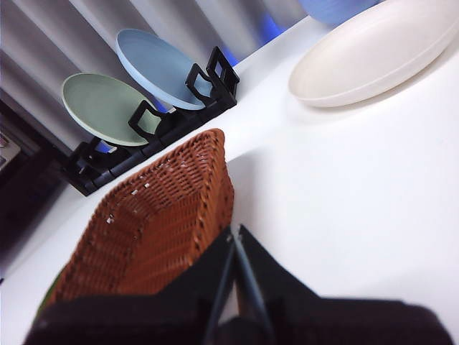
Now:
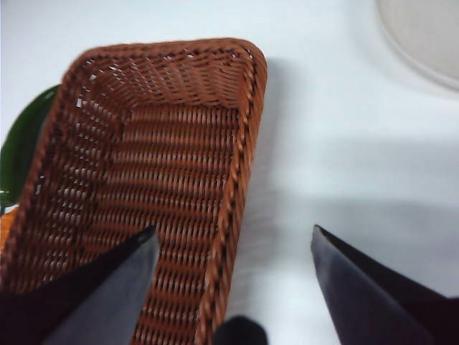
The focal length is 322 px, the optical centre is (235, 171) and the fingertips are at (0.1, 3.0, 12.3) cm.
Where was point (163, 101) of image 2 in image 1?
[170, 204]
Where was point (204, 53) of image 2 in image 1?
[187, 148]
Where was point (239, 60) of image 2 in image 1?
[208, 140]
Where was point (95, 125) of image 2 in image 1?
[119, 234]
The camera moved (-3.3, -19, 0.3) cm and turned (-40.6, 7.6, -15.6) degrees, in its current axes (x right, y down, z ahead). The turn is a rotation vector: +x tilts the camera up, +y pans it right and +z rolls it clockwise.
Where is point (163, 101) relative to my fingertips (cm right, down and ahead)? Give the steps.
Same point in image 1: (170, 204)
Lens distortion: small
With the camera's turn undone = (170, 204) rotated by (40.6, -7.6, 15.6) degrees = (131, -89)
Parallax in y = -89 - 101 = -190 px
Pixels from centre = -89 - 171 = -260 px
Depth = (focal length * move down - pixels from centre * move ahead) / parallax = (322 * (-19) - (-260) * 0.3) / (-190) = (-6118 - (-78)) / (-190) = -6040 / (-190) = 31.8 cm
Right of the camera = (x - centre x) * depth / focal length = (163 - 235) * 31.8 / 322 = -7.1 cm
Down from the camera = (y - centre y) * depth / focal length = (101 - 171) * 31.8 / 322 = -6.9 cm
Offset = (right, down, depth) - fingertips = (-7.1, -6.9, 31.8) - (0.1, 3.0, 12.3) = (-7.2, -9.9, 19.5) cm
Between the fingers? no
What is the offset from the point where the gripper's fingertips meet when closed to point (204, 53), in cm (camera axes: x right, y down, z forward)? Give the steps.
Same point in image 1: (187, 148)
Lens distortion: small
With the camera's turn undone = (187, 148) rotated by (40.6, -7.6, 15.6) degrees = (164, -181)
Parallax in y = -181 - 53 = -234 px
Pixels from centre = -181 - 171 = -352 px
Depth = (focal length * move down - pixels from centre * move ahead) / parallax = (322 * (-19) - (-352) * 0.3) / (-234) = (-6118 - (-105.6)) / (-234) = -6012.4 / (-234) = 25.7 cm
Right of the camera = (x - centre x) * depth / focal length = (204 - 235) * 25.7 / 322 = -2.5 cm
Down from the camera = (y - centre y) * depth / focal length = (53 - 171) * 25.7 / 322 = -9.4 cm
Offset = (right, down, depth) - fingertips = (-2.5, -9.4, 25.7) - (0.1, 3.0, 12.3) = (-2.6, -12.4, 13.4) cm
Between the fingers? no
